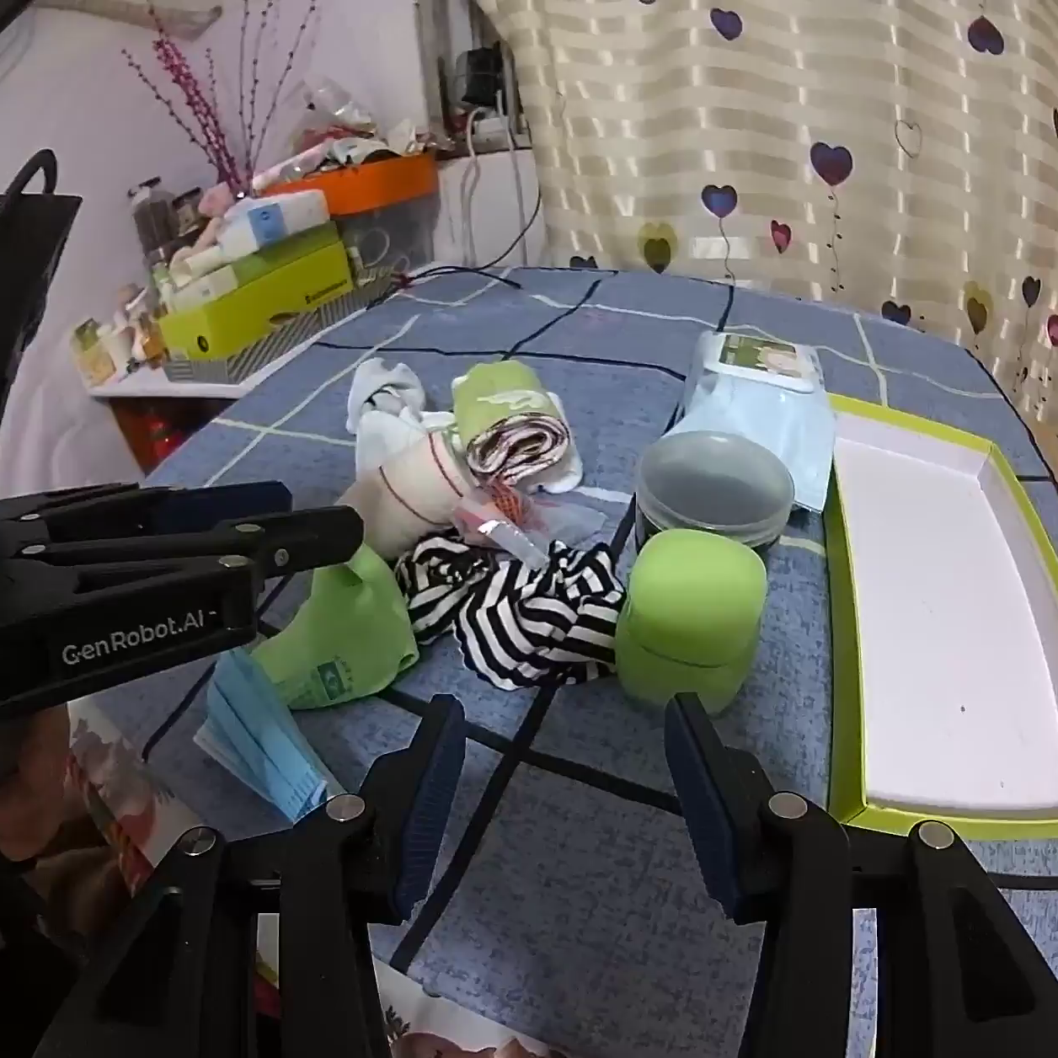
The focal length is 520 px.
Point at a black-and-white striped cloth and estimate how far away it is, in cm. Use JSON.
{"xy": [521, 615], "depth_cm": 20.8}
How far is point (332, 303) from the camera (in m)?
0.582
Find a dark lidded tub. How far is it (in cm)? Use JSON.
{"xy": [714, 488], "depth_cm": 21.3}
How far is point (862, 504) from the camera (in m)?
0.282
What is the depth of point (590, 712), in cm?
21.0
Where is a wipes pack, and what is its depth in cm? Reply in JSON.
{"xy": [765, 397], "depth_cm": 24.7}
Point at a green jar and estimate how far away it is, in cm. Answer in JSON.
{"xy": [688, 624], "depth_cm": 16.5}
